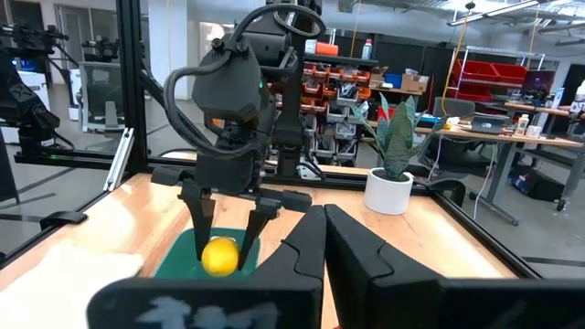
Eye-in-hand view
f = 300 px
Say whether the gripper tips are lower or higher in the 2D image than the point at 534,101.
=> lower
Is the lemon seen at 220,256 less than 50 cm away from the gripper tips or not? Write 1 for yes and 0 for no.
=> 1
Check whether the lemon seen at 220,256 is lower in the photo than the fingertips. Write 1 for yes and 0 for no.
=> 1
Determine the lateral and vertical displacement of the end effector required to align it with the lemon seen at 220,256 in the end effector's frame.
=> left 9.0 cm, then down 14.8 cm
